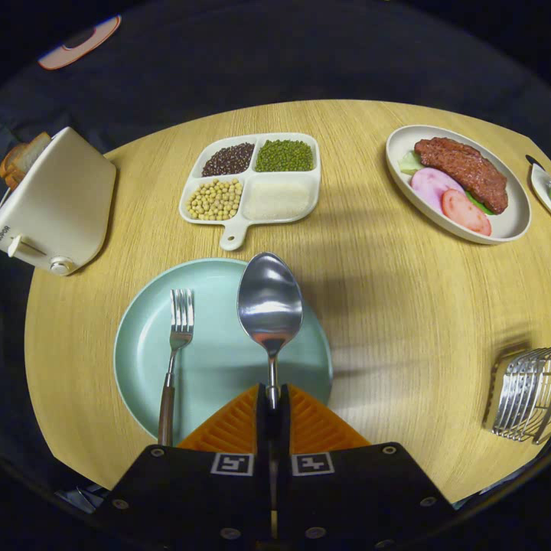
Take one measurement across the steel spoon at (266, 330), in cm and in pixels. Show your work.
Real size ~ 3.3 cm
Opposite edges: (246, 330), (298, 330)
Size in pixels = 298 - 246 = 52 px
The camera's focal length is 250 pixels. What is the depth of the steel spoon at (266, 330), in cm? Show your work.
Distance from the camera = focal length * real size / size in pixels = 250 * 3.3 / 52 = 15.9 cm
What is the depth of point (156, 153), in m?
0.358
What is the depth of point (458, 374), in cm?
17.1
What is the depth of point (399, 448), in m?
0.061
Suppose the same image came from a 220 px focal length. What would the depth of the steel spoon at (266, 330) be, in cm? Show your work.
Distance from the camera = focal length * real size / size in pixels = 220 * 3.3 / 52 = 14.0 cm
